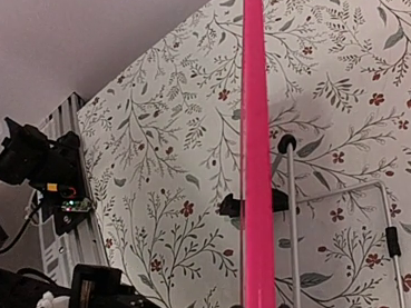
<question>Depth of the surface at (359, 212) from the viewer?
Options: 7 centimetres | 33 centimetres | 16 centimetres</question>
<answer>33 centimetres</answer>
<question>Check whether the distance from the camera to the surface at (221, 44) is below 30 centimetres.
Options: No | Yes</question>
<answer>No</answer>
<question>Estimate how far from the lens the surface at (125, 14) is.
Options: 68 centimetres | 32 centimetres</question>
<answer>68 centimetres</answer>
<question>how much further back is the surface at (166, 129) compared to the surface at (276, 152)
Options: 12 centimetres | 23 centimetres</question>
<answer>12 centimetres</answer>
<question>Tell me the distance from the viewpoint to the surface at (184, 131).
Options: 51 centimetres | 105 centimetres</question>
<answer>51 centimetres</answer>
